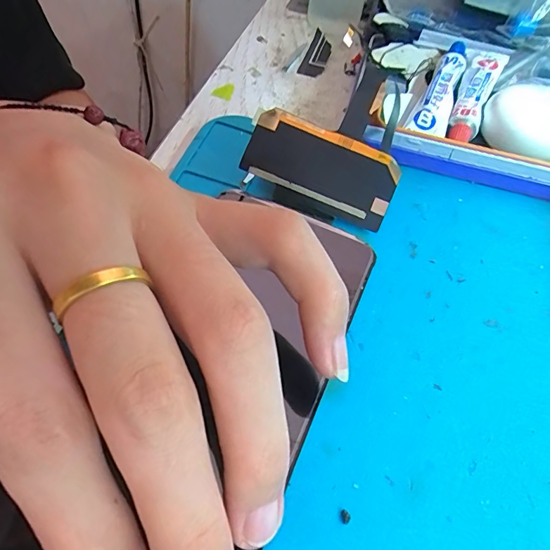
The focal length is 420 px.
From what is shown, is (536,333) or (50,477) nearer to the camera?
(50,477)

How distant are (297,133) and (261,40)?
0.13 m

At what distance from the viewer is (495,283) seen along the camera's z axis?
167mm

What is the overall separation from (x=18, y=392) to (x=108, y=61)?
0.76 m

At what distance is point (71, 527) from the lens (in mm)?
85

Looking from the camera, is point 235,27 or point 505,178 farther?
point 235,27

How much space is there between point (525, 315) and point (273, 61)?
0.665 ft

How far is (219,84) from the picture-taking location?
0.24 m

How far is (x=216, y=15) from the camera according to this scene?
2.022 ft

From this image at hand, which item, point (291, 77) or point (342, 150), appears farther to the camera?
point (291, 77)

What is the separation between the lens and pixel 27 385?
82mm

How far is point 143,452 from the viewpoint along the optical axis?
0.269ft

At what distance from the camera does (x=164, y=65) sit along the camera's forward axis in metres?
0.69

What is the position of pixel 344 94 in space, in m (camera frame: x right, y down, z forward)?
(0.040, -0.104, 0.241)

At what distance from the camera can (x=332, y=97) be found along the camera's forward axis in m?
0.24

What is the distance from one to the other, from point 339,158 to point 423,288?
0.214 feet

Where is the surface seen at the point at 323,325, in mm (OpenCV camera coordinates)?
(13, 13, 112)

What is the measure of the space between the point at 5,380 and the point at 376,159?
0.15 meters

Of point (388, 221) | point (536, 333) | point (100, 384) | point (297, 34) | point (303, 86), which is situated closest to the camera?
point (100, 384)

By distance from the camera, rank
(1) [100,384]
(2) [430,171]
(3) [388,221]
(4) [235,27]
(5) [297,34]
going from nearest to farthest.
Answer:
1. (1) [100,384]
2. (3) [388,221]
3. (2) [430,171]
4. (5) [297,34]
5. (4) [235,27]

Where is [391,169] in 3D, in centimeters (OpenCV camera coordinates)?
(5.0, -4.5, 17.8)

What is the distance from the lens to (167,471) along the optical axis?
0.273ft

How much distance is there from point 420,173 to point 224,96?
0.11 meters
